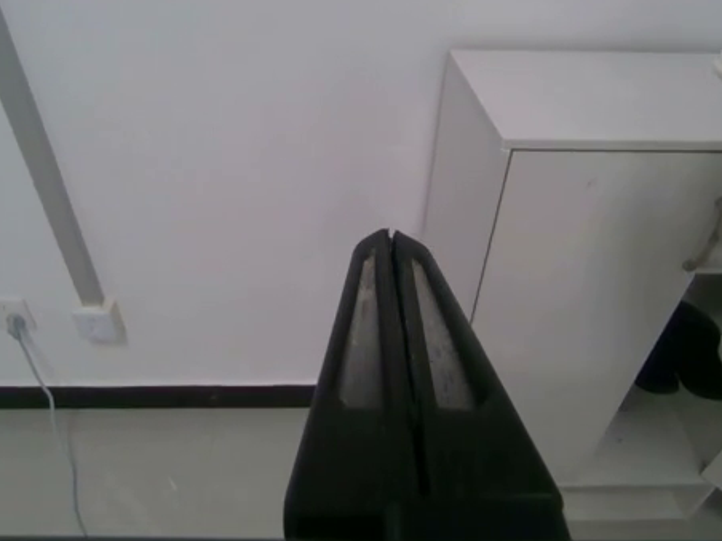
Please determine whether the surface at column 580, row 506 is closer to the camera than the surface at column 539, row 211. Reply YES or NO.

NO

is the surface at column 139, row 498 closer than 1.8 m to the camera
Reply YES or NO.

YES

what depth is the surface at column 695, row 315 at
Report lengths in meters.

0.859 m

please estimate depth for the surface at column 87, row 337
Report lengths in meters.

0.936 m

The surface at column 283, row 319: less than 1.6 m from camera? Reply YES or NO.

YES

How far apart, point to point, are the surface at column 87, row 337 and the surface at column 580, row 506? Report lengths in meters.

0.967 m

If you measured straight from the surface at column 139, row 498 to the surface at column 269, row 276 with a ruler, what would you get? Report lengths in meters.

0.498 m

What's the length of the vector from the surface at column 695, row 315 to the surface at column 539, row 211? Report lengths in meters.

0.544 m

